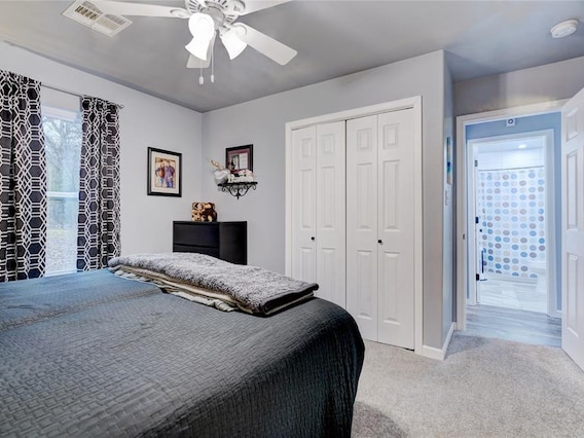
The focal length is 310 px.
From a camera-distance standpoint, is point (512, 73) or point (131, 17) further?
point (512, 73)

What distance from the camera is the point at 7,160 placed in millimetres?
2393

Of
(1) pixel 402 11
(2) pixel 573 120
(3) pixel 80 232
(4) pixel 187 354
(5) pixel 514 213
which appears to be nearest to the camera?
(4) pixel 187 354

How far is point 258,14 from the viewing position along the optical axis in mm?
2019

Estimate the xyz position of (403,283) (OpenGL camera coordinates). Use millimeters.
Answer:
(951, -547, -2616)

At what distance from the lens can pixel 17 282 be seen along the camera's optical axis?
1.66 metres

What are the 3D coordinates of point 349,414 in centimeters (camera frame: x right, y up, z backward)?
(23, -79, -124)

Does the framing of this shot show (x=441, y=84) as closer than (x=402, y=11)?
No

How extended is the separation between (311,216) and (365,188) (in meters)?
0.63

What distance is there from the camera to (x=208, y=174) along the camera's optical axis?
3972 millimetres

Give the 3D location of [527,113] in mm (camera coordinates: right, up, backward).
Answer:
(2152, 960, -2778)

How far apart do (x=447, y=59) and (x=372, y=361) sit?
2.54m

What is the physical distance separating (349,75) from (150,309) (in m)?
2.63

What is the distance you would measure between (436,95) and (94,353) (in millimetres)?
2712

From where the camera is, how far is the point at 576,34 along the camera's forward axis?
2.24 m

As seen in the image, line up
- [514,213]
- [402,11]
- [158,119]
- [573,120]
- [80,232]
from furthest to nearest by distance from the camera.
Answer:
[514,213] > [158,119] > [80,232] > [573,120] > [402,11]

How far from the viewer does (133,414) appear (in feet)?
1.96

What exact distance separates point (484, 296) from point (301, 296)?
13.8ft

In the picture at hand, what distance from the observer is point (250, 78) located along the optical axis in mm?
2997

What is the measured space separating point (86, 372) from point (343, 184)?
98.2 inches

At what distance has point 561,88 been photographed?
104 inches

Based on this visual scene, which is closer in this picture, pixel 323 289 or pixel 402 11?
pixel 402 11

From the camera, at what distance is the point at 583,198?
2.19 metres
